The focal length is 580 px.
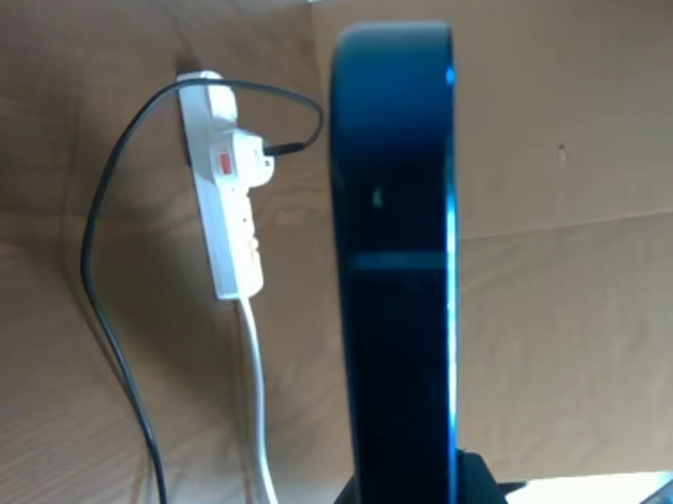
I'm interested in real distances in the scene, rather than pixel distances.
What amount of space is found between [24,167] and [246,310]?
0.825 ft

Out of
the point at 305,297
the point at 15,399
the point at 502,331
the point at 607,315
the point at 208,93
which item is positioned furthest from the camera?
the point at 502,331

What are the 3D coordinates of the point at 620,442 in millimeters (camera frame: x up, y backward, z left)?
(-305, -858, -452)

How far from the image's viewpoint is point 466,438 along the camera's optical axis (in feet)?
3.13

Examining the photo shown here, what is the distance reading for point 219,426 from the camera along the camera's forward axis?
0.53 metres

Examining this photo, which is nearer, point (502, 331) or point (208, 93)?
point (208, 93)

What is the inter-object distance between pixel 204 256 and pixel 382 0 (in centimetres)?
57.5

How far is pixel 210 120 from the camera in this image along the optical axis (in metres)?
0.54

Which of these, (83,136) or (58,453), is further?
(83,136)

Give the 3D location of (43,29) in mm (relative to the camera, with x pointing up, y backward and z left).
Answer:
(141, -408, 183)

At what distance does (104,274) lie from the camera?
425mm

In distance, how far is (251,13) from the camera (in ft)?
2.44

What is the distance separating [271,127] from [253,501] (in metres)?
0.44

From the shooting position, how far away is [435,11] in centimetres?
89.7

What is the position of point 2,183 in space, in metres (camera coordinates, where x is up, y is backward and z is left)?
(0.038, -0.359, 0.184)

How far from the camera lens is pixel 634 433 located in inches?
33.41

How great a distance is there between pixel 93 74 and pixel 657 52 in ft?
2.41

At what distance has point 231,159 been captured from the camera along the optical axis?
52.3 centimetres

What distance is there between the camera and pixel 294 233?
781 mm

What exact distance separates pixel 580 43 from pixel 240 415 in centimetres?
69.5

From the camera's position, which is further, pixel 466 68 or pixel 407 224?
pixel 466 68

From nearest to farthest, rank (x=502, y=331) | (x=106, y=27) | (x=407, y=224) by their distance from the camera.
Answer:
(x=407, y=224) < (x=106, y=27) < (x=502, y=331)

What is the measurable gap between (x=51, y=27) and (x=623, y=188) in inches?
28.94
